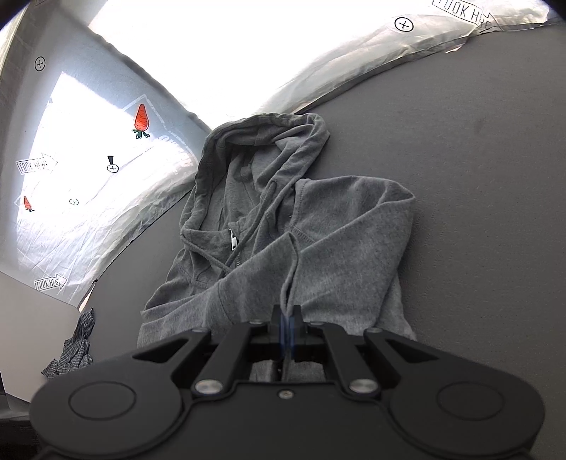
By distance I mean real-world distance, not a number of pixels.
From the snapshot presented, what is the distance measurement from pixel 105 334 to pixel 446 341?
2.135ft

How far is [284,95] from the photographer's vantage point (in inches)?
14.45

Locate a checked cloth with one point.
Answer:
(71, 350)

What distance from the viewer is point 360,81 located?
330 mm

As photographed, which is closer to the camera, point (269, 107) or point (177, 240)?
point (269, 107)

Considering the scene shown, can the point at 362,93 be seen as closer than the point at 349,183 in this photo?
No

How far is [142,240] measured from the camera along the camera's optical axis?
54.3cm

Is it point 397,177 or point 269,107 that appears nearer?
point 397,177

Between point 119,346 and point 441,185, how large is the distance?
562 mm

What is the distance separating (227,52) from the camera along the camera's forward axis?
29.0 centimetres

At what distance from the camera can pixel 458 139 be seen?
0.656 ft

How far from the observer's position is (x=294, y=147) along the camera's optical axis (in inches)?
11.72

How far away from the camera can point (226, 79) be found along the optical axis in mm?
326

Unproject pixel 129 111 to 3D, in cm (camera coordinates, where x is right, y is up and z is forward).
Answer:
(-26.6, 22.3, 33.9)

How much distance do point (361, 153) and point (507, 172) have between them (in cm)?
15.5

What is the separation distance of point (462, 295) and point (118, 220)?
71.4 centimetres

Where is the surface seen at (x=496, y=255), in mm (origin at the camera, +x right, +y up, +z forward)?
(145, -7, 143)

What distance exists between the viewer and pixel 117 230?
1.970ft

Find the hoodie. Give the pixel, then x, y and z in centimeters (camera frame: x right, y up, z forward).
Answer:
(318, 255), at (2.3, -0.7, 20.7)

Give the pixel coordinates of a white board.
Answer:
(28, 318)
